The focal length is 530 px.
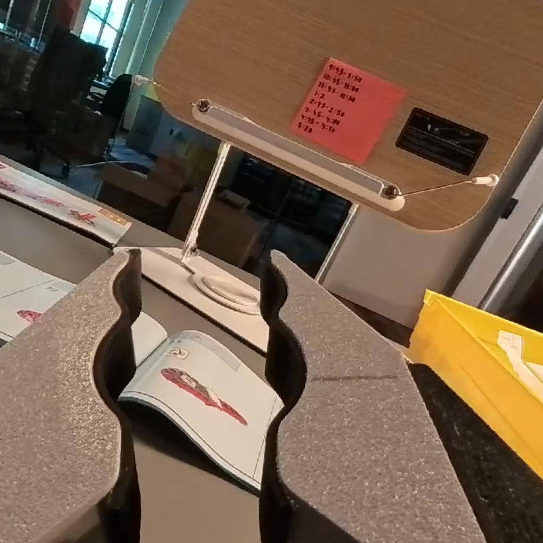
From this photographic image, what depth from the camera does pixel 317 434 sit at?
0.08 meters

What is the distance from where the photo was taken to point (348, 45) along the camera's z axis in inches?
20.84

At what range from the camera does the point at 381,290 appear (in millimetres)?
4334

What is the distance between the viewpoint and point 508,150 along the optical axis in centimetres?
50.7

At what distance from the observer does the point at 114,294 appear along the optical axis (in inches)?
4.34
